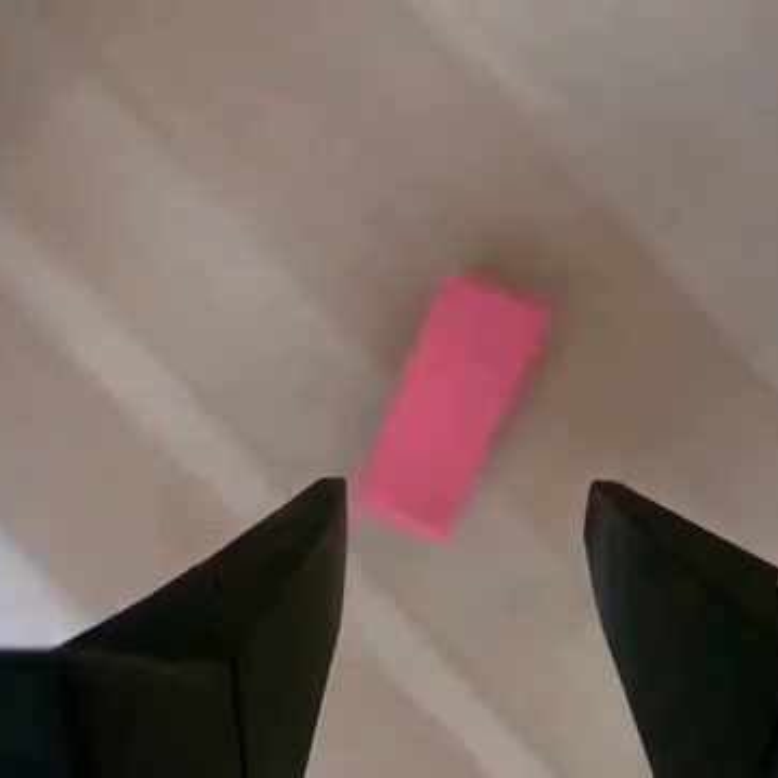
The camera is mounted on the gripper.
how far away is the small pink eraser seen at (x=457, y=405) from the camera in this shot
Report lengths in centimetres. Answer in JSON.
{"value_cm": 12.7}
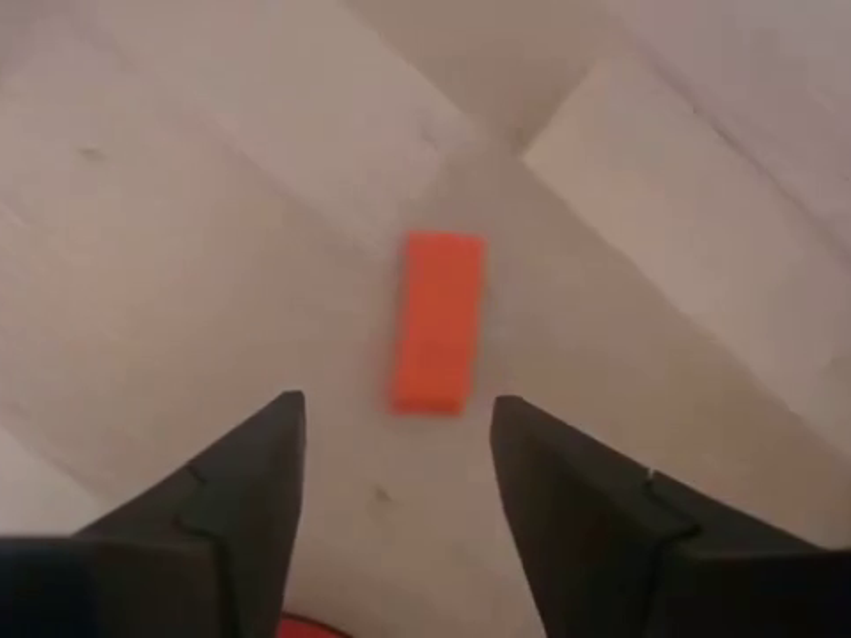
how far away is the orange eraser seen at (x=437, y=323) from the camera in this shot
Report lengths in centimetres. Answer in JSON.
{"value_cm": 15.5}
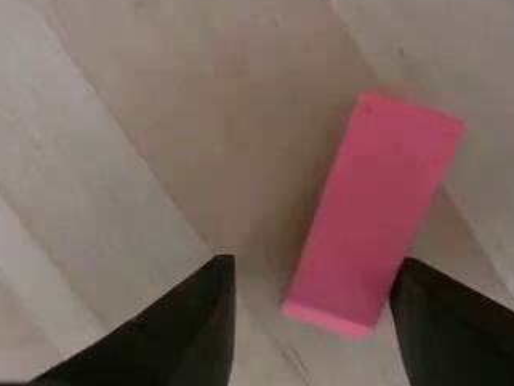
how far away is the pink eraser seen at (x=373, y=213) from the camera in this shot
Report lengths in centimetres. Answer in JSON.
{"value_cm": 9.4}
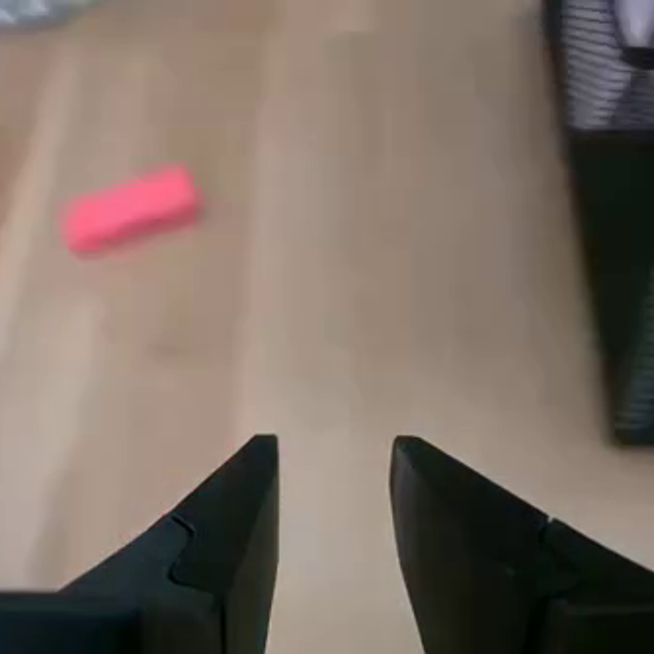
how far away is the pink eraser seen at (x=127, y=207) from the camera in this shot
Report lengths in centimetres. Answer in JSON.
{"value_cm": 23.3}
